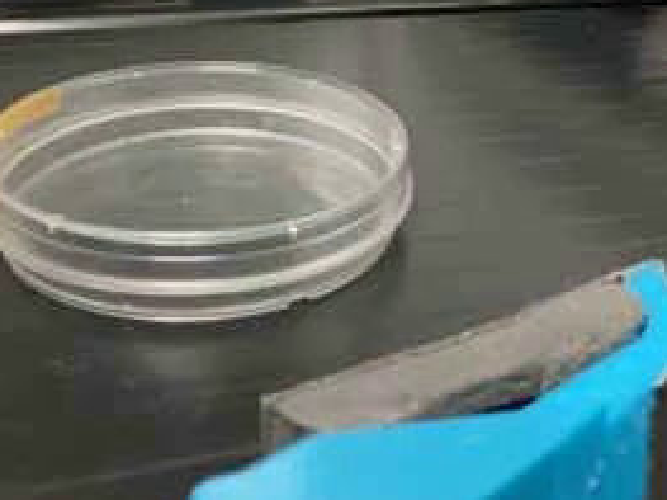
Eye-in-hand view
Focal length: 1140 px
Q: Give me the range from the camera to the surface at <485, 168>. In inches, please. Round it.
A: Maybe 12 inches.
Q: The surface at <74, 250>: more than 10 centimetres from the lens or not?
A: yes
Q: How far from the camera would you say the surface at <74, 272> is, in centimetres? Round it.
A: It's about 24 centimetres away.
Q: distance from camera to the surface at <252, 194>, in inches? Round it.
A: 11 inches, roughly.
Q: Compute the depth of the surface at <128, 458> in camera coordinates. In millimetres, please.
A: Its depth is about 203 millimetres.
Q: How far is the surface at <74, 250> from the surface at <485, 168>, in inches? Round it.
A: Somewhere around 5 inches.
